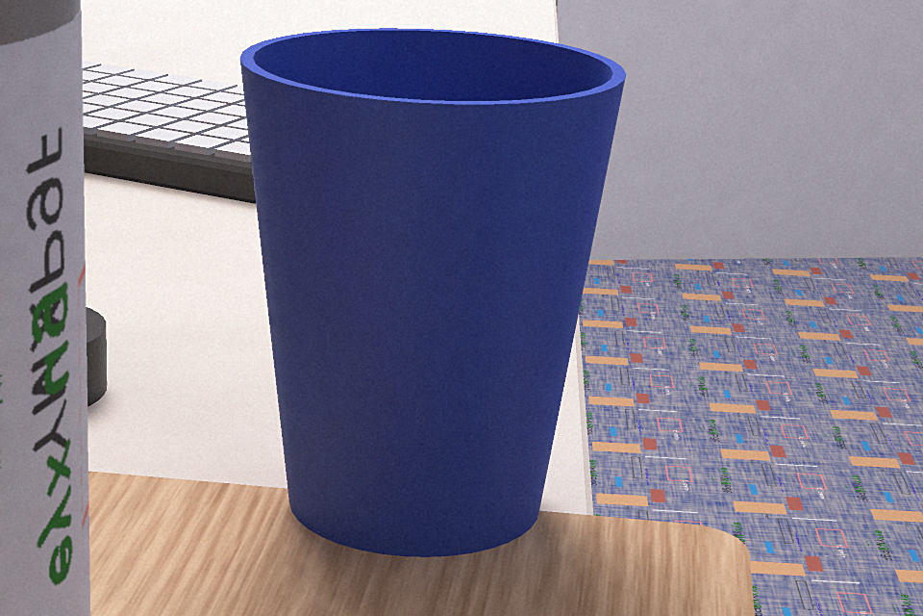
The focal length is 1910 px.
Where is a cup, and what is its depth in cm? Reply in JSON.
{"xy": [424, 270], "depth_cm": 42.0}
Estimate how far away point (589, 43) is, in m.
3.842
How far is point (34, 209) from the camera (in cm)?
23.0
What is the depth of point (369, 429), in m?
0.439
